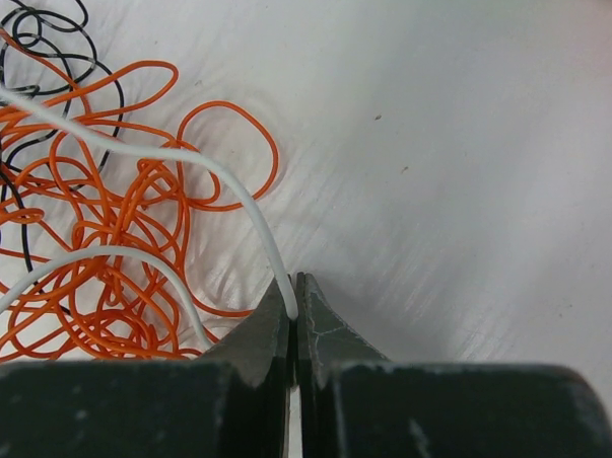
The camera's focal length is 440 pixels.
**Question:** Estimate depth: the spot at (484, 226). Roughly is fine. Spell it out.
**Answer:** one hundred forty-four millimetres

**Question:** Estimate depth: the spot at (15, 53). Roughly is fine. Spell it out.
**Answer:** one hundred eighty-six millimetres

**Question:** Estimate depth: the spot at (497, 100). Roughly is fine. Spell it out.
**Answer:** one hundred forty-six millimetres

